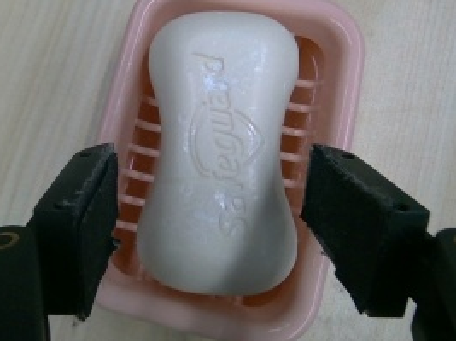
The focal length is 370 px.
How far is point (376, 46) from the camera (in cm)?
16.0
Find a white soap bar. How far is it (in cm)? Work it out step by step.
Location: (216, 231)
Opposite edges: (216, 294), (219, 12)
Apparent size = √((219 - 216)² + (294 - 12)²) = 282 px
Actual size ≈ 9.0 cm
Distance = focal length · actual size / apparent size = 370 · 9.0 / 282 = 11.8 cm
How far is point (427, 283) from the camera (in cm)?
6.6
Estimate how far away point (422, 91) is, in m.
0.16
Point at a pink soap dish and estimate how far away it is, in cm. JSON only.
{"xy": [258, 323], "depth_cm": 11.9}
